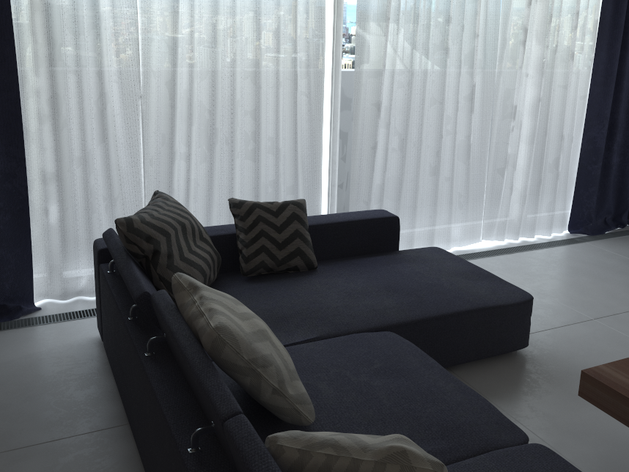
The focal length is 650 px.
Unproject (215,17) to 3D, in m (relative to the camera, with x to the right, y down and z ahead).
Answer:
(-0.55, -1.20, 3.49)

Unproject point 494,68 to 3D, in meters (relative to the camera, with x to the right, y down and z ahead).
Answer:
(1.24, -1.15, 4.37)

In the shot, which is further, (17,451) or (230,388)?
(17,451)

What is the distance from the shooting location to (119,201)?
3.60m

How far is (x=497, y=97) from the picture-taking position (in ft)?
14.6

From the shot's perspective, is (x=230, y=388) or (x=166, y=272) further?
(x=166, y=272)

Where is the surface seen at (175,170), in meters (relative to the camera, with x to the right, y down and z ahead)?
(-0.79, -0.37, 3.68)

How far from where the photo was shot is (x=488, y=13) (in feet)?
14.0

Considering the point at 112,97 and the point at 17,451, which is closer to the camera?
the point at 17,451

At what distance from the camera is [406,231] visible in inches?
175

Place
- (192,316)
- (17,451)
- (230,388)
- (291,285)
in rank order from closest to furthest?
(192,316), (230,388), (17,451), (291,285)

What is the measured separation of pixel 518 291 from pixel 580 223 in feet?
7.66

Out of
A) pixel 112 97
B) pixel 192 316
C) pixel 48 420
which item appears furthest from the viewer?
pixel 112 97

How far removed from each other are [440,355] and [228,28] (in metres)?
2.11

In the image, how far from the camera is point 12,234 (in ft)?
11.0

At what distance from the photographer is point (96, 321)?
3410 millimetres

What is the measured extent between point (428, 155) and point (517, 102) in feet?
2.70

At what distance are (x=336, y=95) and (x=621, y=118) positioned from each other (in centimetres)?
245

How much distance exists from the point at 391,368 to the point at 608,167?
142 inches

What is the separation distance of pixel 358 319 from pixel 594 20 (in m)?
3.28

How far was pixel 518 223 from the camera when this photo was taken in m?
4.84

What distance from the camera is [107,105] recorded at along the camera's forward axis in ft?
11.2

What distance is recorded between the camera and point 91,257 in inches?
142
